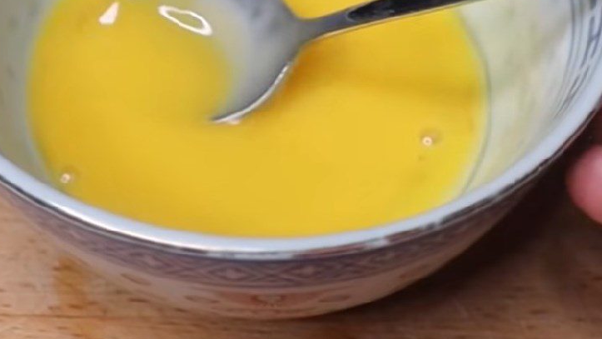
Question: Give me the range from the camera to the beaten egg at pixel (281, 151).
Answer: 294 mm

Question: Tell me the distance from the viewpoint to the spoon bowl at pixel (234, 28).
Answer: 315 mm

